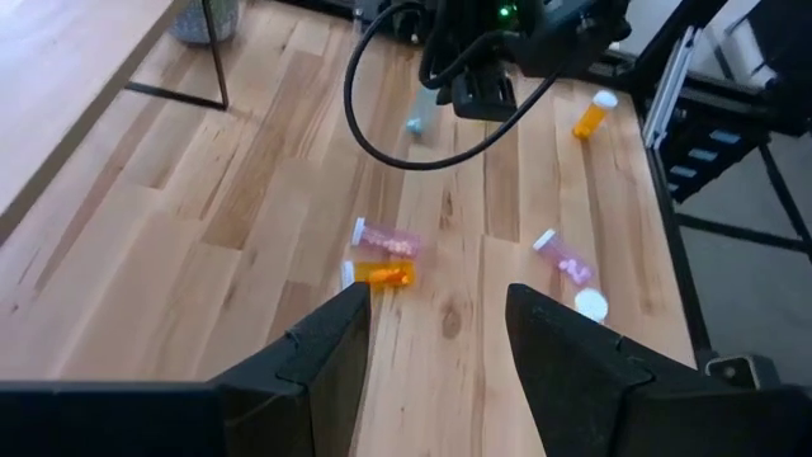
end effector tip to the white cap at (x=590, y=302) distance - 28 centimetres
claw tip to the pink bottle at (x=373, y=236) distance - 30 centimetres
